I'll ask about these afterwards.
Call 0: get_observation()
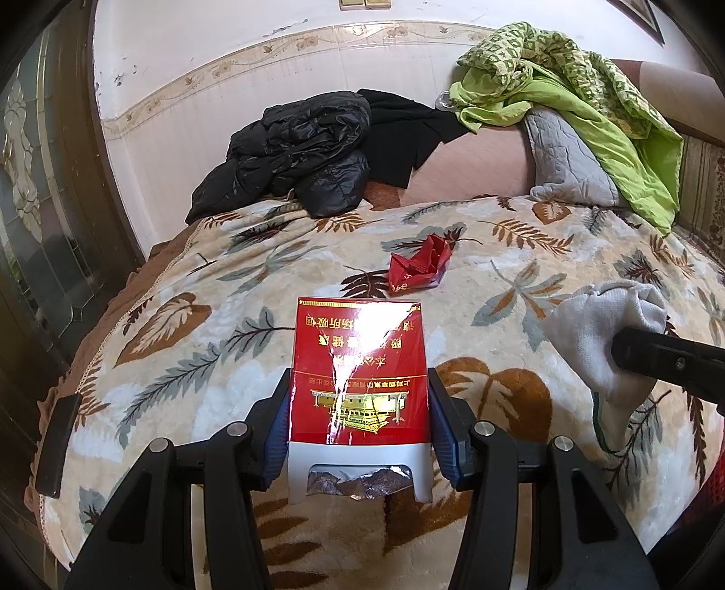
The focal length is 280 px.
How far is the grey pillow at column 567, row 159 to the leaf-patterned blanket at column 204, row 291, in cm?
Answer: About 81.4 cm.
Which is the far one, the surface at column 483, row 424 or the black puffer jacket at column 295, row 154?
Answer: The black puffer jacket at column 295, row 154.
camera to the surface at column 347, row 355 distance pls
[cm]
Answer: About 10.9 cm.
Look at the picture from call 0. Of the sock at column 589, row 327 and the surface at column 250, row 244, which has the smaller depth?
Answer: The sock at column 589, row 327.
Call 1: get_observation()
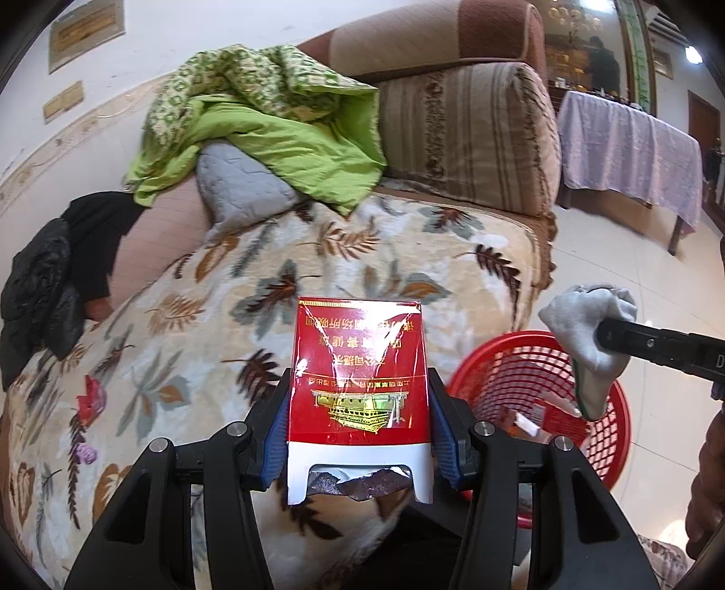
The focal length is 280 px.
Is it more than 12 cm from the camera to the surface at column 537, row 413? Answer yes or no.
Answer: Yes.
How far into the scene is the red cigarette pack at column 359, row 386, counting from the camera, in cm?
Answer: About 10.2 cm.
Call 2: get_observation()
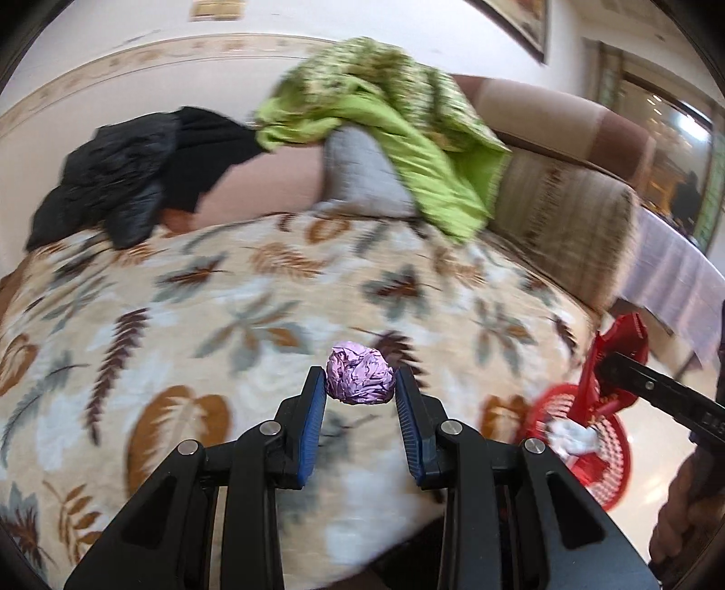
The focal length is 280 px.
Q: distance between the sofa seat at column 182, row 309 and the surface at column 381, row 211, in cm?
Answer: About 53.0 cm.
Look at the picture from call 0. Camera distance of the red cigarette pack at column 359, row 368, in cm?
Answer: About 10.6 cm.
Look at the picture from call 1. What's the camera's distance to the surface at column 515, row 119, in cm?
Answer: About 38.2 cm.
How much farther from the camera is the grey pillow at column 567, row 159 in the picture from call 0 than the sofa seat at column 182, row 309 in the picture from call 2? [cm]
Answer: 11.4 cm.
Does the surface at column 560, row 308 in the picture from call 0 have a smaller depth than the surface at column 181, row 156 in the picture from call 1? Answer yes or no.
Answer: Yes.
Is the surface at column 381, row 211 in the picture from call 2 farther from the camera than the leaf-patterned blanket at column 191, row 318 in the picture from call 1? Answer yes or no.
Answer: Yes.
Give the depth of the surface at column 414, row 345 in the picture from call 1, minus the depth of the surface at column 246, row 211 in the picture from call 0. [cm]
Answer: -48.0 cm.
